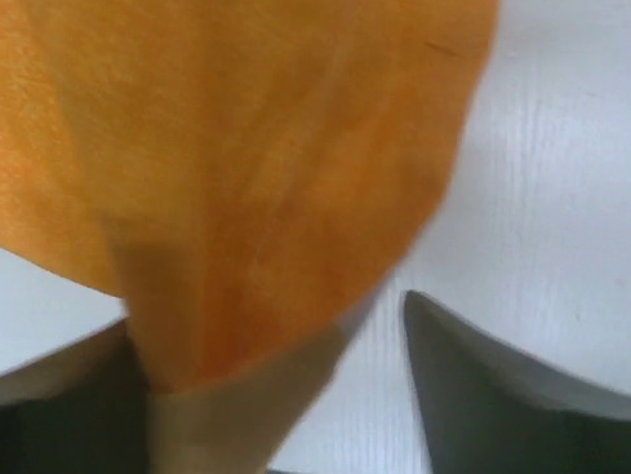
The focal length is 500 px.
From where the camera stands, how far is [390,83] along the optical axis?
21.0 cm

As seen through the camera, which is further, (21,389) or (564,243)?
(564,243)

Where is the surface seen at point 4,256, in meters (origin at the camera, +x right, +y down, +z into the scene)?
(-0.192, 0.012, 0.300)

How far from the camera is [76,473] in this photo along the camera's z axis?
0.076 meters

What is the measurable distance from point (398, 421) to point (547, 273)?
0.108 m

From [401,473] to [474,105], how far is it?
0.638 feet

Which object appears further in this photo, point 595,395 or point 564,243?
point 564,243

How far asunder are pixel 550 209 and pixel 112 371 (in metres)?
0.199

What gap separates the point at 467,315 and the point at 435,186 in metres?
0.066

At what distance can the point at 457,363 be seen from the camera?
9.8cm

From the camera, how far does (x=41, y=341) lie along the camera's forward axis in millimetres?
308

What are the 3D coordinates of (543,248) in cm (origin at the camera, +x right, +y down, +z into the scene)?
(10.3, 0.5, 23.1)

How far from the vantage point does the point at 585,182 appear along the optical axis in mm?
220

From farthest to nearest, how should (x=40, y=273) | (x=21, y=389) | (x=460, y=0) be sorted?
(x=40, y=273) → (x=460, y=0) → (x=21, y=389)

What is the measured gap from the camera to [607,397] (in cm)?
7.7

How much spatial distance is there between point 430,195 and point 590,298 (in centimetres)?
8.7

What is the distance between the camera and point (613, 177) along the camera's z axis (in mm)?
217

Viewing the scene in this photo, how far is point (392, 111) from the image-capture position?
21.4cm

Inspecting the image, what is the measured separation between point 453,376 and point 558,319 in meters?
0.160

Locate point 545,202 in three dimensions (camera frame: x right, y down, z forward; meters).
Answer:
(0.101, -0.015, 0.226)

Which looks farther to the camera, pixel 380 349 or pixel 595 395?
pixel 380 349

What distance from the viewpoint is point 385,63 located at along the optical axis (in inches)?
8.16

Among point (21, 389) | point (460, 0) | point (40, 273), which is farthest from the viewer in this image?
point (40, 273)
